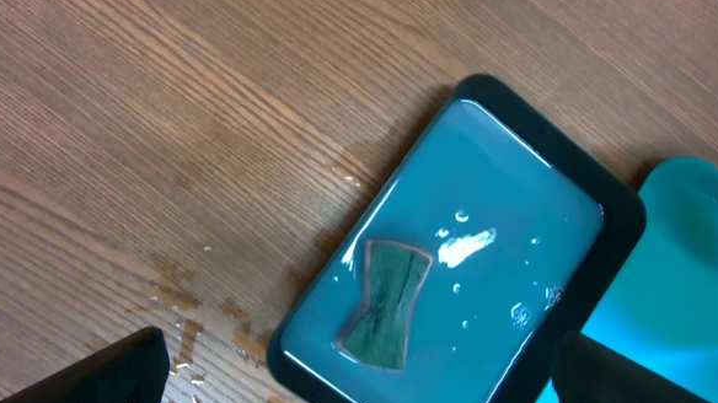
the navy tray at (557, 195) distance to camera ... 0.34 meters
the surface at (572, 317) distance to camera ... 0.31 meters
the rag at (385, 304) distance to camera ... 0.29 meters
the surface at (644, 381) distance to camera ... 0.07 meters
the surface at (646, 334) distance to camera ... 0.34 meters
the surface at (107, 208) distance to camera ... 0.30 meters
